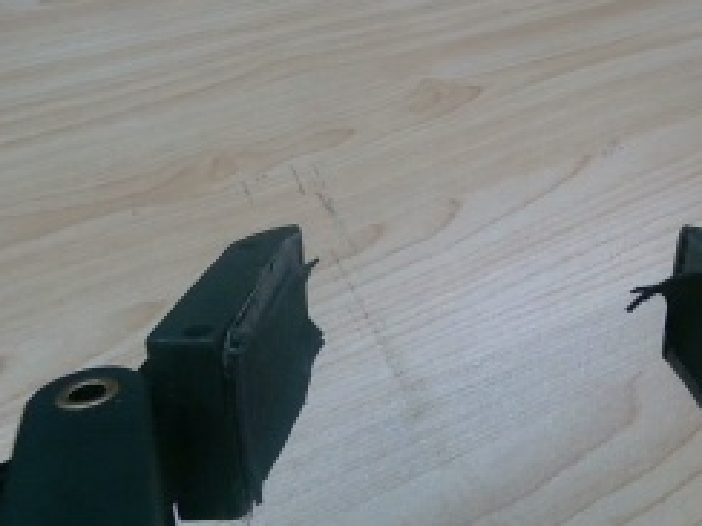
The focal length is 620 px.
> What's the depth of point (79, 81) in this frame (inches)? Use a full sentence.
From the lens, point (79, 81) is about 12.1 inches away.
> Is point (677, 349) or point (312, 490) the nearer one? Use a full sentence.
Between point (677, 349) and point (312, 490), the lens is nearest to point (677, 349).
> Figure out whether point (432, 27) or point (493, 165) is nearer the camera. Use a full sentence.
Of point (493, 165) and point (432, 27), the one in front from the camera's view is point (493, 165).
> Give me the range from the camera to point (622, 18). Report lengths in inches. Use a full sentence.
Point (622, 18) is at a depth of 12.8 inches.
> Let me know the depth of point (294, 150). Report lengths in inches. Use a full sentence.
Point (294, 150) has a depth from the camera of 10.6 inches.
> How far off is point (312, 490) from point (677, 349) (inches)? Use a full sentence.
The distance from point (677, 349) to point (312, 490) is 4.6 inches.
